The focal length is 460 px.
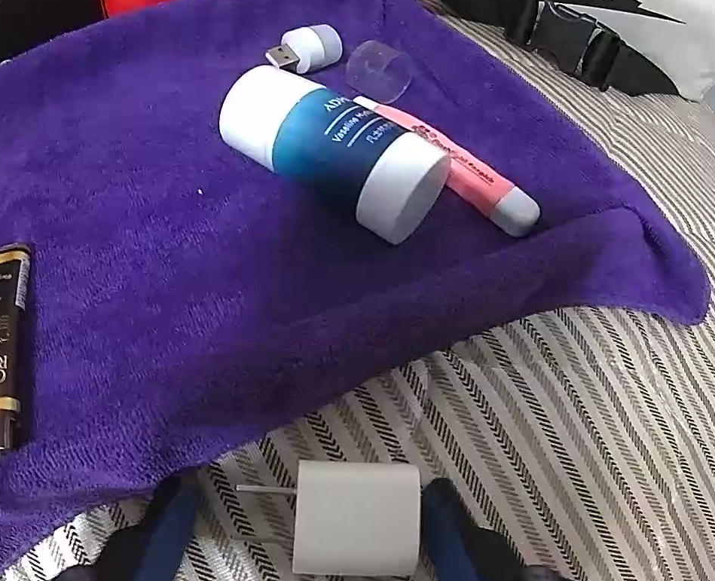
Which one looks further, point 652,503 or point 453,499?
point 652,503

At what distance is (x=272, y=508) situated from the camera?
0.368 ft

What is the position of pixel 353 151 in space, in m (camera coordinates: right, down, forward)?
(0.000, -0.042, 0.136)

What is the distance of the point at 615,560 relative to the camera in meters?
0.113

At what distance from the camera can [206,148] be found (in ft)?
0.573

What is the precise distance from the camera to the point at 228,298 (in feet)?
0.456

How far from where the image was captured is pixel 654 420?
14.1 centimetres

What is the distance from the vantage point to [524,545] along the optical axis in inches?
4.49

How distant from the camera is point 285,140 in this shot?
0.468ft

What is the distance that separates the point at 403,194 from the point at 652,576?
0.150 m

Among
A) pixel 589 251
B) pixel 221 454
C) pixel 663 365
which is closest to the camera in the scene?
pixel 221 454

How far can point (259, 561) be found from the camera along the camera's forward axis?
10.4cm

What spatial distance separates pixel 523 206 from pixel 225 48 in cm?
16.6

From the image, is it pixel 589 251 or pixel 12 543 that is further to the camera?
pixel 589 251

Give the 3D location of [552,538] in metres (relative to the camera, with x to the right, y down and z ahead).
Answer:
(0.061, 0.071, 0.116)

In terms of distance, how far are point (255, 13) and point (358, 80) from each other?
76mm

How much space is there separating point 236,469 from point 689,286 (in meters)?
0.184

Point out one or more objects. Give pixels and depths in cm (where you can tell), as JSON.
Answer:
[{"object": "blue-and-white jar", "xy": [333, 150], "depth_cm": 13.8}, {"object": "white USB plug", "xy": [310, 46], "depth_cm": 19.7}, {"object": "purple towel", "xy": [133, 207], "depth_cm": 15.5}, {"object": "white charger block", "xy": [356, 518], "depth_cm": 9.1}, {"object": "clear disc", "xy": [377, 71]}, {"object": "pink tube", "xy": [465, 173], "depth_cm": 16.8}]
